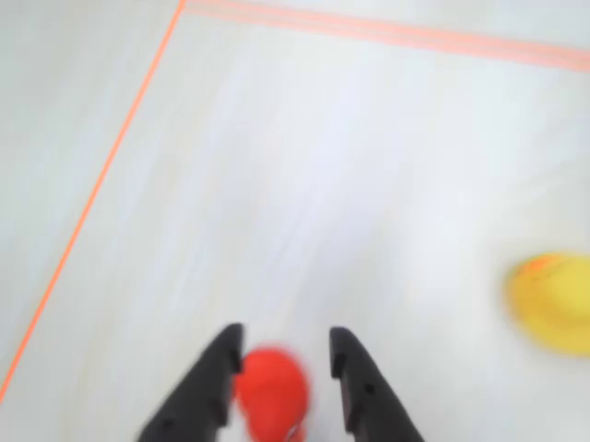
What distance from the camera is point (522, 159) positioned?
0.742ft

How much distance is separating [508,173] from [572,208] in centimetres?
4.4

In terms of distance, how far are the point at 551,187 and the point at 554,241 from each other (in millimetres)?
38

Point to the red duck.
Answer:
(273, 387)

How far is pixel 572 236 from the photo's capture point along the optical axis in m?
0.20

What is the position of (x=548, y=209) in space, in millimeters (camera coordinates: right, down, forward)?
(185, -21, 211)

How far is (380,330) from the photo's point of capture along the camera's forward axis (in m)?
0.22

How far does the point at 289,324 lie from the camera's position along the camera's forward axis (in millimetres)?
243

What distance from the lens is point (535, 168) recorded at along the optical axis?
0.726ft

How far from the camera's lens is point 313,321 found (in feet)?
0.78

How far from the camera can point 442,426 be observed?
18.8 centimetres

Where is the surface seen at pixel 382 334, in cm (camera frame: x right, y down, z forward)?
(7.7, 6.3, 21.8)

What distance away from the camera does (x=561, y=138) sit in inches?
8.68
